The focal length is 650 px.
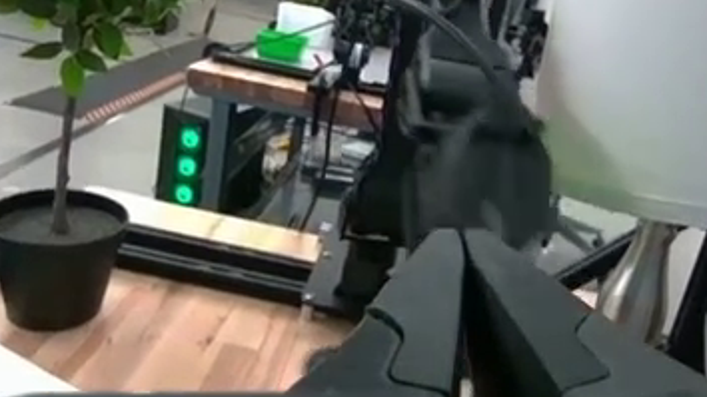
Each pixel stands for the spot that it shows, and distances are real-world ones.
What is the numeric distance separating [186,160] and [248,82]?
0.81 metres

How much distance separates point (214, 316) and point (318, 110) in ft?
3.78

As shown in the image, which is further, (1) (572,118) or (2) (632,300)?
(2) (632,300)

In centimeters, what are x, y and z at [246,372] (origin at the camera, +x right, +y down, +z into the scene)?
(-9.7, 15.9, 62.2)

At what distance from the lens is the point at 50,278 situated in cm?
59.7

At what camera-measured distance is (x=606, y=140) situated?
420mm

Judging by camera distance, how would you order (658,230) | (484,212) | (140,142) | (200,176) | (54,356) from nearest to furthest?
1. (484,212)
2. (658,230)
3. (54,356)
4. (200,176)
5. (140,142)

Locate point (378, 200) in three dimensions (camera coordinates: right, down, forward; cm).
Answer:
(2.8, 0.1, 68.5)

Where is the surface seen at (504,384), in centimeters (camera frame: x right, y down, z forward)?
(1.9, 2.3, 8.0)

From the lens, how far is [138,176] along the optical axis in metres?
3.18

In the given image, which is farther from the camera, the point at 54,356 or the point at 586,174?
the point at 54,356

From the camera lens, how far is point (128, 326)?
0.66 metres

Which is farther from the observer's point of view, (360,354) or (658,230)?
(658,230)

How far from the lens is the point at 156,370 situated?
606mm

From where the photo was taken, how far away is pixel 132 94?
4245 mm

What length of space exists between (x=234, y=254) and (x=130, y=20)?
33.2cm

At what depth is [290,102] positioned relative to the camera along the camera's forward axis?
5.908ft

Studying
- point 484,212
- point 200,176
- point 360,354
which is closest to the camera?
point 360,354

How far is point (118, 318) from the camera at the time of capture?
26.22 inches

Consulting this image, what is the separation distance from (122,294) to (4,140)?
3132 millimetres

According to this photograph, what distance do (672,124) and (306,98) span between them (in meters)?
1.45

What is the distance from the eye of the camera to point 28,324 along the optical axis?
0.62m

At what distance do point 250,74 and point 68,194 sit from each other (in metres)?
1.26
